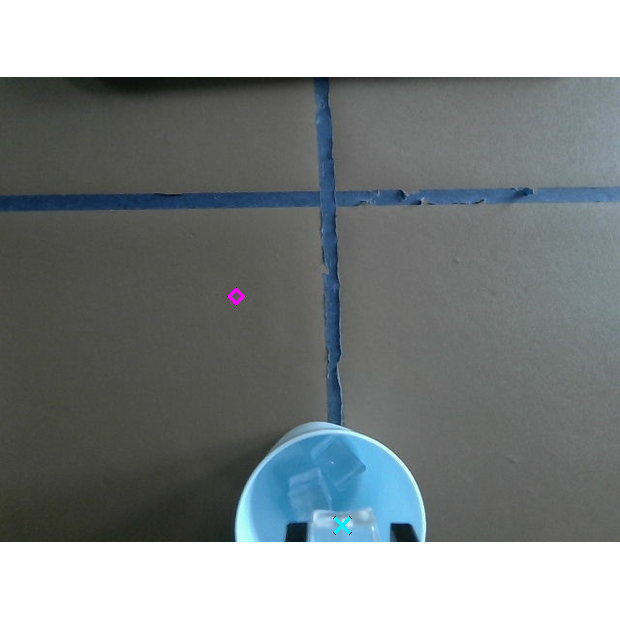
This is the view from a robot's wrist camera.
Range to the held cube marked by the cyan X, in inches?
Around 6.3 in.
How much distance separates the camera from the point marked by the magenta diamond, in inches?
Estimated at 10.6 in.
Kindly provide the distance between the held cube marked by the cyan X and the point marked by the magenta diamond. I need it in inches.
Best guess: 5.9 in.
